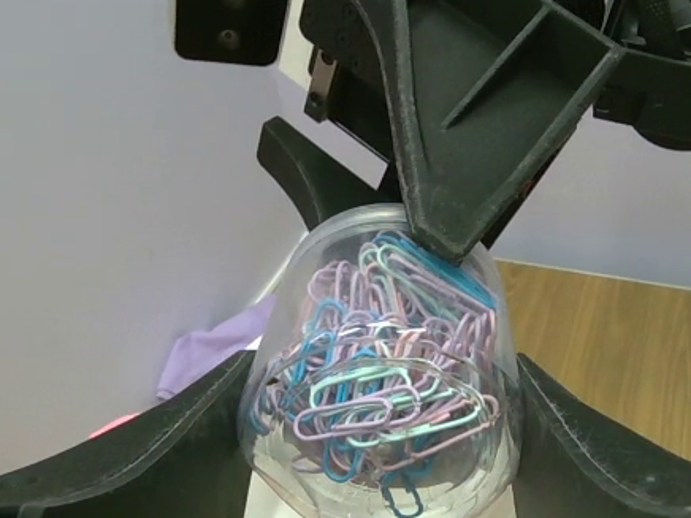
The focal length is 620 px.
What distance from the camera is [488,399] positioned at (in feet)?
0.374

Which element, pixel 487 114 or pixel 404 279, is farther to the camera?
pixel 487 114

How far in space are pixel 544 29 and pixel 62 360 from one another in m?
0.590

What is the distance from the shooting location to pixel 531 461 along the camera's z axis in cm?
11.2

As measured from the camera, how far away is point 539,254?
844mm

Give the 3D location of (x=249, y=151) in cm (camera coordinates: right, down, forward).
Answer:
(-12.1, -13.8, 82.6)

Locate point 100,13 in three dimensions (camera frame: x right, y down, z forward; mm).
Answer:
(-226, -228, 612)

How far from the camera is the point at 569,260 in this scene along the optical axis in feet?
2.717

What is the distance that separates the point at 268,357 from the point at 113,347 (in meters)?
0.602

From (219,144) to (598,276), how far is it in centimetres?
49.7

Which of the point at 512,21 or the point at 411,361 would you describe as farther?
the point at 512,21

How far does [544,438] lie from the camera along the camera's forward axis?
0.102m

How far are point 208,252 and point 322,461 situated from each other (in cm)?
69.1

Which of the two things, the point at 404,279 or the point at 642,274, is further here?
the point at 642,274

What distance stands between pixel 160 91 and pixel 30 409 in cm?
34.4

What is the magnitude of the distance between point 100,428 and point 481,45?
2.086 ft

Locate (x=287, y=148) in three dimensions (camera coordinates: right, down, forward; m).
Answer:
(-0.021, -0.041, 0.239)

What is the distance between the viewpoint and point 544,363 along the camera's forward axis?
67.7cm

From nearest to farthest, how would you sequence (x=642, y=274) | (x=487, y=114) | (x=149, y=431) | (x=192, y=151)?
1. (x=149, y=431)
2. (x=487, y=114)
3. (x=192, y=151)
4. (x=642, y=274)

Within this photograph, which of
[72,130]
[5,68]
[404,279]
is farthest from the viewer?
[72,130]

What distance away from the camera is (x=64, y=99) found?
1.940 ft

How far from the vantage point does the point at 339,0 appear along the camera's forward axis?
206 mm

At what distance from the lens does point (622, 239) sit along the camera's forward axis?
2.523 ft
